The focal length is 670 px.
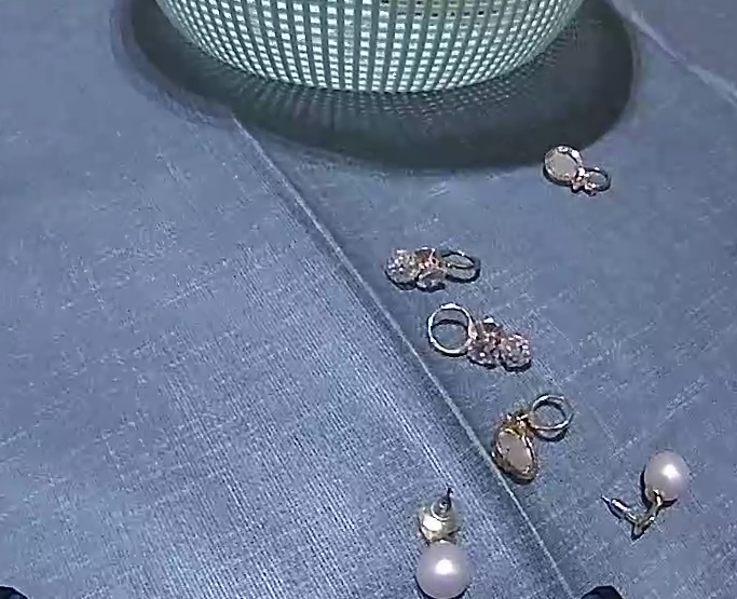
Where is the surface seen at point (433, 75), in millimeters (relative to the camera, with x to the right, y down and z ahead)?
(21, -71, 202)

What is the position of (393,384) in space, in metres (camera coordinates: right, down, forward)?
(0.006, 0.020, 0.157)

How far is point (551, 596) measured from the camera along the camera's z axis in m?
0.13

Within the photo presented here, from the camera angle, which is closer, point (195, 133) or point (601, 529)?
point (601, 529)

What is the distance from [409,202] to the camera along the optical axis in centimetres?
19.5

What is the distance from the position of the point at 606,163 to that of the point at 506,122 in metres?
0.04

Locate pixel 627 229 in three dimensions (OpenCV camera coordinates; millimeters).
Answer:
(81, -24, 197)

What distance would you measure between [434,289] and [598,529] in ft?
0.24

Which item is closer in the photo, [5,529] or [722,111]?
[5,529]

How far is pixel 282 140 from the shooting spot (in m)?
0.20

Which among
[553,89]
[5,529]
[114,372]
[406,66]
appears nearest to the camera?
[5,529]

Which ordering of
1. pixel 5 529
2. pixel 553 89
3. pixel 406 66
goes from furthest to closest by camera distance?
pixel 553 89 → pixel 406 66 → pixel 5 529

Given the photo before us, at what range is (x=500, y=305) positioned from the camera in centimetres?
17.6

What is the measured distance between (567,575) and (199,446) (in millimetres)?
90

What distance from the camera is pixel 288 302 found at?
16.9 centimetres

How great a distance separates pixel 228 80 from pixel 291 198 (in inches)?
2.47

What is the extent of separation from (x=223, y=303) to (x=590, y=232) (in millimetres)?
110

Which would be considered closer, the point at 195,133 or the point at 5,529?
the point at 5,529

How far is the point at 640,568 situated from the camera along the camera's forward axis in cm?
13.8

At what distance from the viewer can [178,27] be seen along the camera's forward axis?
0.22m

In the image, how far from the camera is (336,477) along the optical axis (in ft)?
0.47

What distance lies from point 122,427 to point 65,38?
174mm

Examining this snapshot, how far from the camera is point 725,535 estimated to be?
144mm
